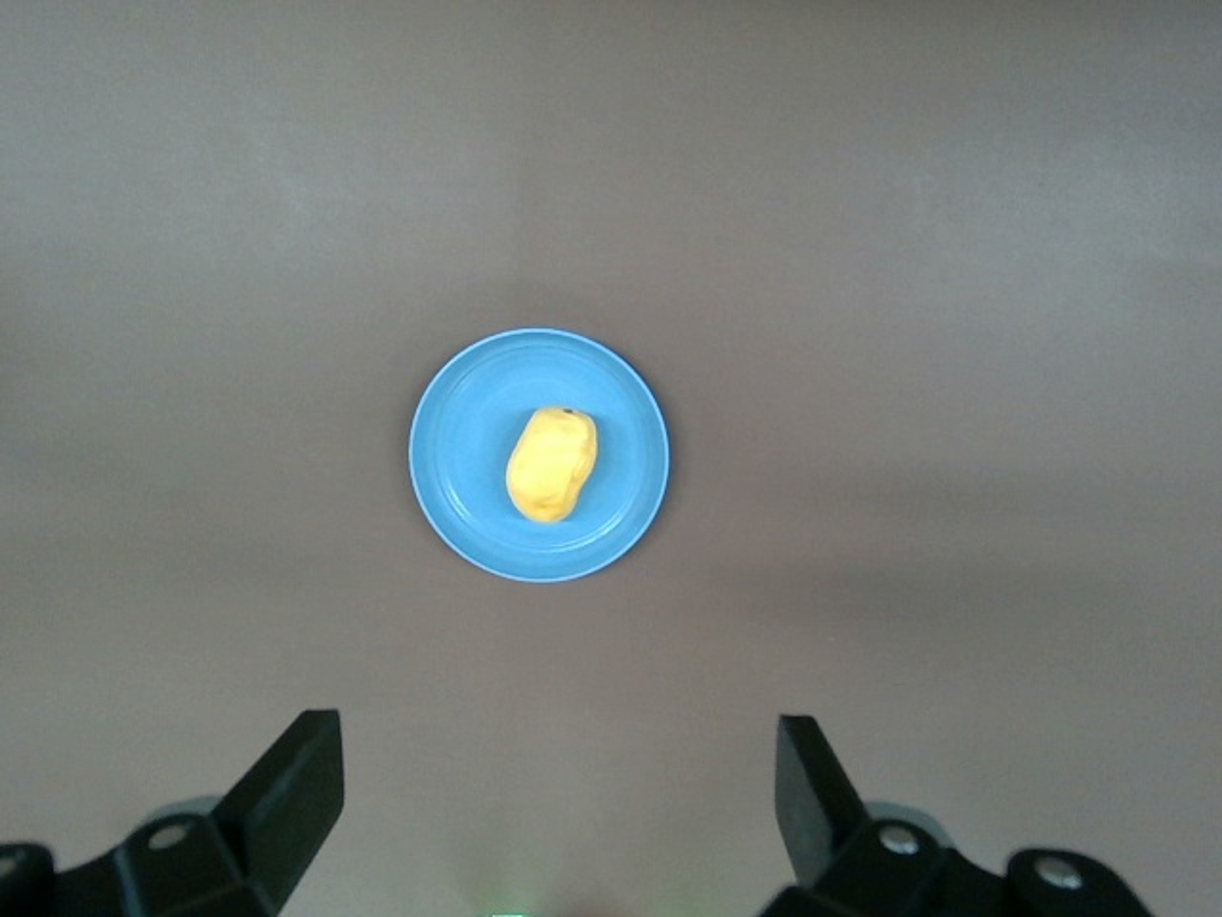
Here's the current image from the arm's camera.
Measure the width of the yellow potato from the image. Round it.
6 centimetres.

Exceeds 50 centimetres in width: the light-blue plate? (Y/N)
N.

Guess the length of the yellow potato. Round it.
9 centimetres.

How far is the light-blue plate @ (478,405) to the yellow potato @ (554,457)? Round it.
8 centimetres.

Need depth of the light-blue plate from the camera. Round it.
57 centimetres.

